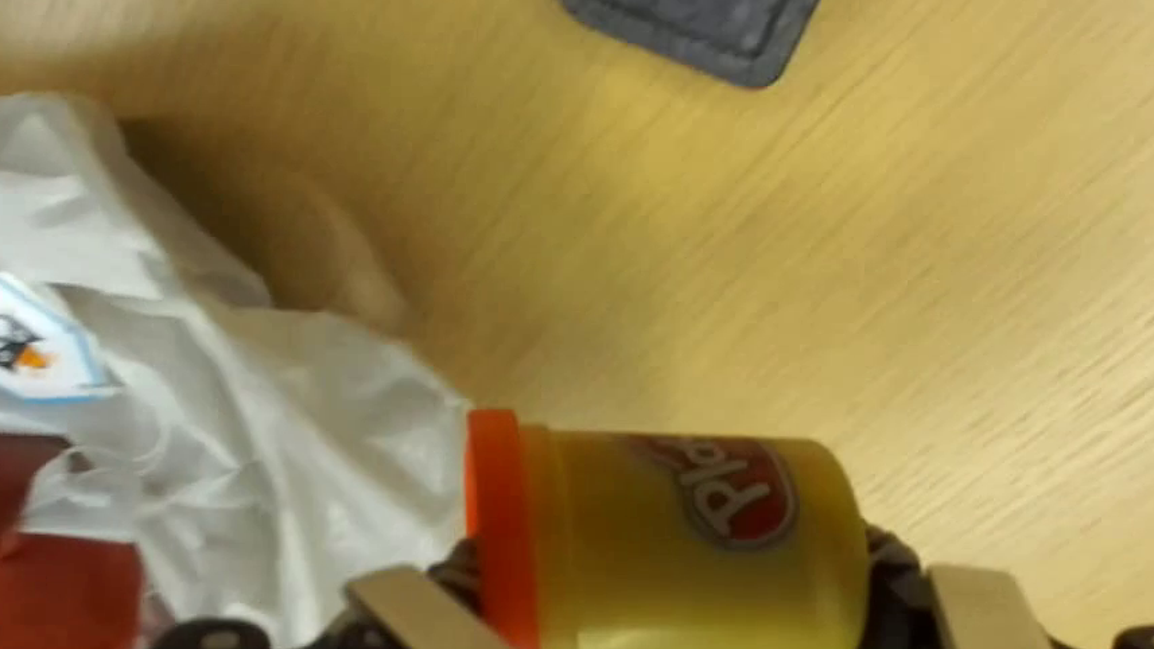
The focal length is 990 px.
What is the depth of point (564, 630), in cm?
12.6
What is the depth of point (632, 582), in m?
0.128
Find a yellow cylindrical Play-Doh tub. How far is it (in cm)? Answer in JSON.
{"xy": [692, 560], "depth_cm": 13.0}
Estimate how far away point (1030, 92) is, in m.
0.222
